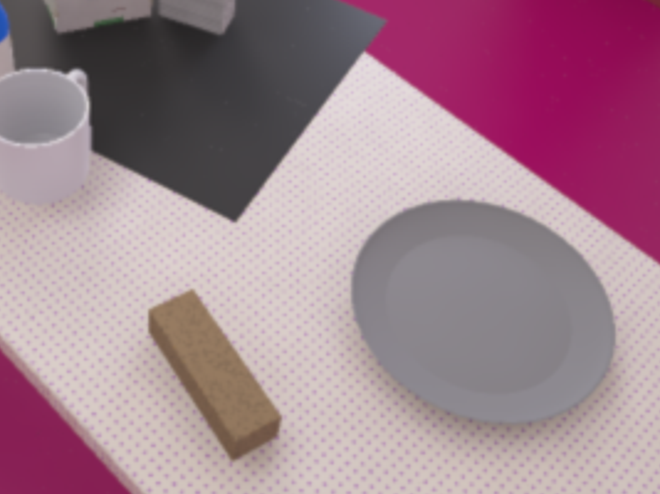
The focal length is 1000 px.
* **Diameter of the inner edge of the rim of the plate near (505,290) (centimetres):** 22.7 cm
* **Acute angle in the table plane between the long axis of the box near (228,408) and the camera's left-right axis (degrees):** 55°
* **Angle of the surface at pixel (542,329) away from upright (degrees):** 90°
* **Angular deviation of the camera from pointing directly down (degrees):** 38°
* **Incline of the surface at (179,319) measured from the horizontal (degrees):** 0°
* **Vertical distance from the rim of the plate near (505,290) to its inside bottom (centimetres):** 1.2 cm
